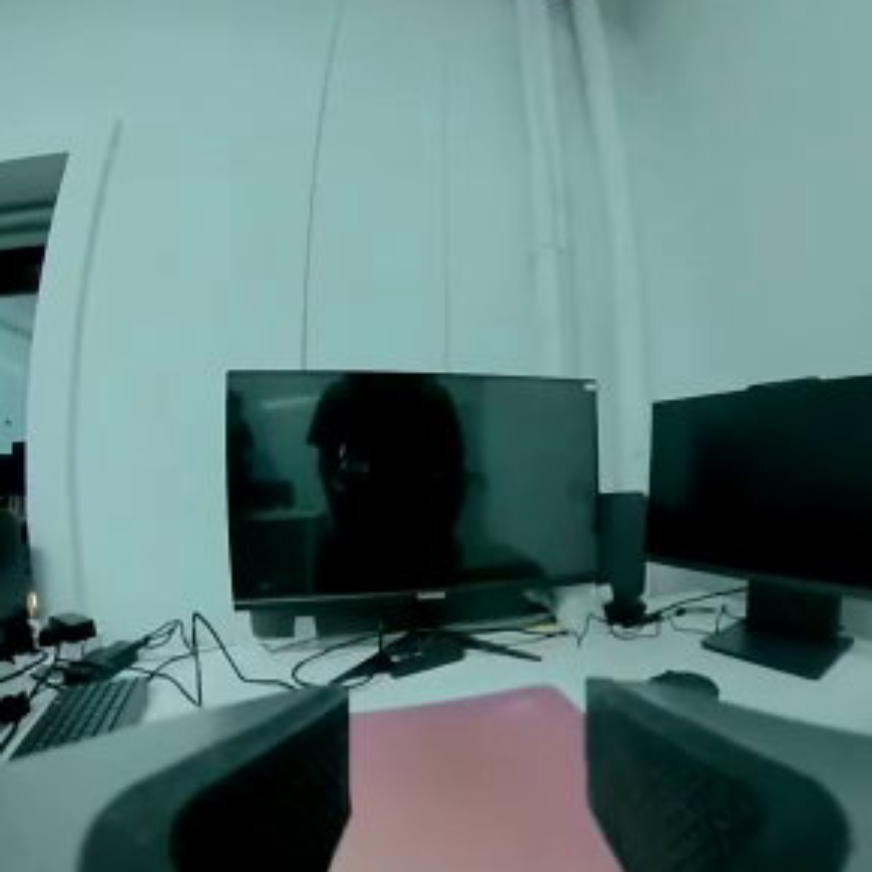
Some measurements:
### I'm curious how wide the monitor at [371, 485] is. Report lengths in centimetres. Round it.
37 cm

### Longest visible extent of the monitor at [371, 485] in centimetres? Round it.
61 cm

